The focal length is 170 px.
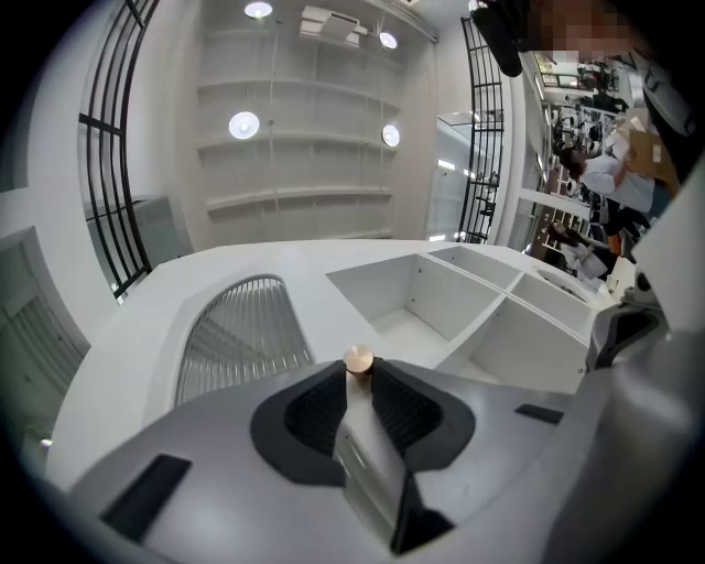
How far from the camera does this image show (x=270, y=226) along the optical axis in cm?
389.6

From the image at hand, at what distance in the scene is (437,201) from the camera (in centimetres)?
543.4

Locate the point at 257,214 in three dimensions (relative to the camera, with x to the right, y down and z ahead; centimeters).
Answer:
(-249.0, -164.4, 361.5)

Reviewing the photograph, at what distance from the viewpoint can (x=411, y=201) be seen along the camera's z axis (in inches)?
201.52

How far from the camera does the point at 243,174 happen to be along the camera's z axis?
3024 millimetres

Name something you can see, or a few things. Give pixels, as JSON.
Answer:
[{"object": "small brass knob", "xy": [357, 359]}]

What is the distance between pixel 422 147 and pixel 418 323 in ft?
19.067

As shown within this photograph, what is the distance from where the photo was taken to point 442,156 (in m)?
4.629

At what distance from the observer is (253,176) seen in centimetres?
316.4

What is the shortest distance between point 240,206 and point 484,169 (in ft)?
23.118

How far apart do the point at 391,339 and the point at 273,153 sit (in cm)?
459.1

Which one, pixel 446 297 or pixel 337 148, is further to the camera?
pixel 337 148

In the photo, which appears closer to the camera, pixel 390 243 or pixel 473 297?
pixel 473 297

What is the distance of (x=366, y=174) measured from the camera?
14.906ft

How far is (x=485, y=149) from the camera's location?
374.2 centimetres

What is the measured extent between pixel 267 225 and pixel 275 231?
28.6cm

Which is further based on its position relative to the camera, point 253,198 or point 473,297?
point 253,198

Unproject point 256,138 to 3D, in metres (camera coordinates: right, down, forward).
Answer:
(-2.308, -3.245, 2.743)
